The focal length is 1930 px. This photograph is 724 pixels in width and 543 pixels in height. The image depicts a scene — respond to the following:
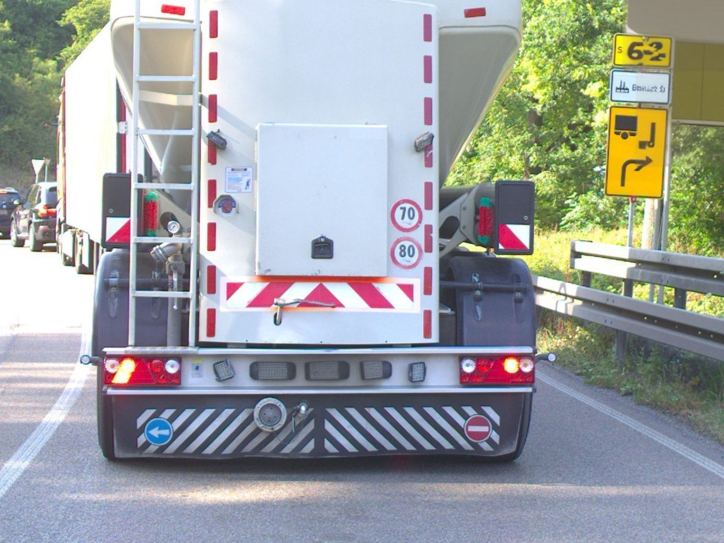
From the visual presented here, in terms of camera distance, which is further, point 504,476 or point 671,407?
point 671,407

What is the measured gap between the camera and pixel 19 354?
61.8ft

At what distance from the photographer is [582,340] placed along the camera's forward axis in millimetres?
19595

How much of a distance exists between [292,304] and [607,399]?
16.7 feet

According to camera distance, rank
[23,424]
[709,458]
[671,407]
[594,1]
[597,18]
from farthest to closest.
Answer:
[594,1], [597,18], [671,407], [23,424], [709,458]

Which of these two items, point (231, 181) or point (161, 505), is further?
point (231, 181)

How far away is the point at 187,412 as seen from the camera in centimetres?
1074

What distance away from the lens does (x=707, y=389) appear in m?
15.4

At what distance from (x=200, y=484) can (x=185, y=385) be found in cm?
56

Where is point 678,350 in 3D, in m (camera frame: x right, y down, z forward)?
(2.75, 0.68, 16.70)

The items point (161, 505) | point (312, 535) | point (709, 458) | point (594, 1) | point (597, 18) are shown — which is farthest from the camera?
point (594, 1)

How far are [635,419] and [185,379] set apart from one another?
4.37m

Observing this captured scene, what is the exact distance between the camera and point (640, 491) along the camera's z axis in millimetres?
10523

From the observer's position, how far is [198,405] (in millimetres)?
10766

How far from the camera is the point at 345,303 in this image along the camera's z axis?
35.2ft

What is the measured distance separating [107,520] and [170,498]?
1.10 m

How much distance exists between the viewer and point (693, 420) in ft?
44.9

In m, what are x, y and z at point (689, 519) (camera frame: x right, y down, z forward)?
(1.64, 1.23, 9.64)

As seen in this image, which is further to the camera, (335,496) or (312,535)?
(335,496)

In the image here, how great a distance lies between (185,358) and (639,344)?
7.51m

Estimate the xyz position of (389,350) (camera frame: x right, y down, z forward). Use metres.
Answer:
(0.18, 0.52, 12.80)

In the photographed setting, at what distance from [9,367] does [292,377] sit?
23.3 ft

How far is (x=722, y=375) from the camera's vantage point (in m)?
15.0
